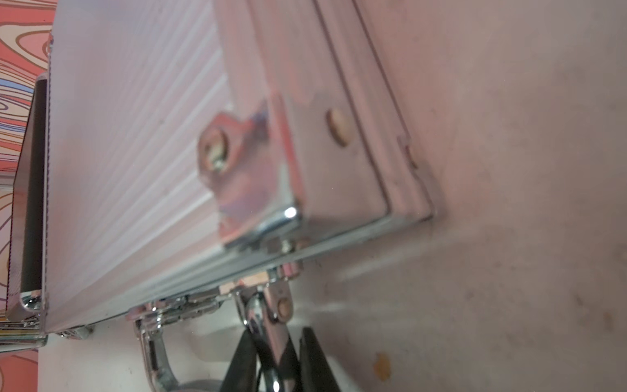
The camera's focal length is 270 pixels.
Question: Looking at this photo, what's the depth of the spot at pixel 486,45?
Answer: 7.8 cm

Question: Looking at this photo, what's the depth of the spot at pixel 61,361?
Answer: 38.2 cm

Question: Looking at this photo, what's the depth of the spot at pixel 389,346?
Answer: 9.2 cm

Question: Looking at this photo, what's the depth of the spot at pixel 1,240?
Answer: 57.1 cm

